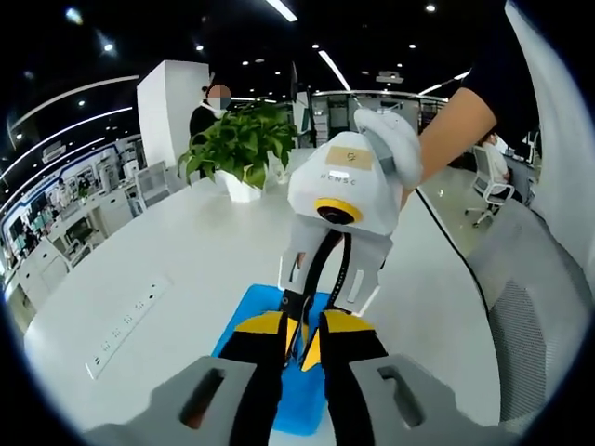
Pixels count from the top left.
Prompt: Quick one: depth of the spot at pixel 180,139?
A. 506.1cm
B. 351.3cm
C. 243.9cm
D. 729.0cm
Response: C

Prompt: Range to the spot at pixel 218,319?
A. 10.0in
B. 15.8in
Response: A

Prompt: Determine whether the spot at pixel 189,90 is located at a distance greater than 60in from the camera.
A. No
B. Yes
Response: B

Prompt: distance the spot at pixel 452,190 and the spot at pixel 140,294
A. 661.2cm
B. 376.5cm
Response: B

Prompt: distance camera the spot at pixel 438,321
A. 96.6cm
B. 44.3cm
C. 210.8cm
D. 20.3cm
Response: D

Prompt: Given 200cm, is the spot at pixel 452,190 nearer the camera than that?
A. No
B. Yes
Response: A

